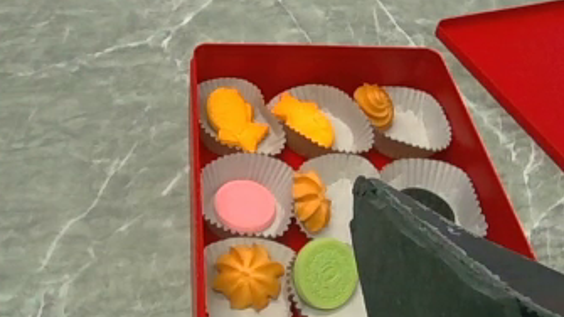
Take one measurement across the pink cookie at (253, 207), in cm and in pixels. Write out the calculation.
Actual span: about 4.2 cm
Endpoints: (216, 207), (275, 207)
Span in the image = 275 - 216 = 59 px
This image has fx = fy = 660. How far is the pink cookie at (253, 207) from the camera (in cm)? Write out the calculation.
Distance from the camera = focal length * actual span / span in the image = 660 * 4.2 / 59 = 47.0 cm
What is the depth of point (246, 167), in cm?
48.3
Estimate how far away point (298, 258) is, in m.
0.411
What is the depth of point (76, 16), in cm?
64.7
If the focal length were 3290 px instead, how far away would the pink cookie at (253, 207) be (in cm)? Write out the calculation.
Distance from the camera = focal length * actual span / span in the image = 3290 * 4.2 / 59 = 234.2 cm
